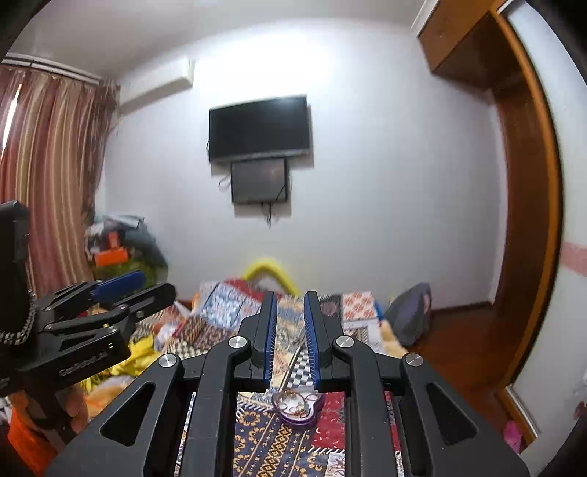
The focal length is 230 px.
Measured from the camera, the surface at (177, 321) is 89cm away.
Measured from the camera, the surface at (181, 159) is 161cm away.
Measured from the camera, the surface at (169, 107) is 153cm away.
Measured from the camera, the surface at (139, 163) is 166cm away.
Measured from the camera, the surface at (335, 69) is 132cm away.
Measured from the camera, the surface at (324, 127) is 143cm away.
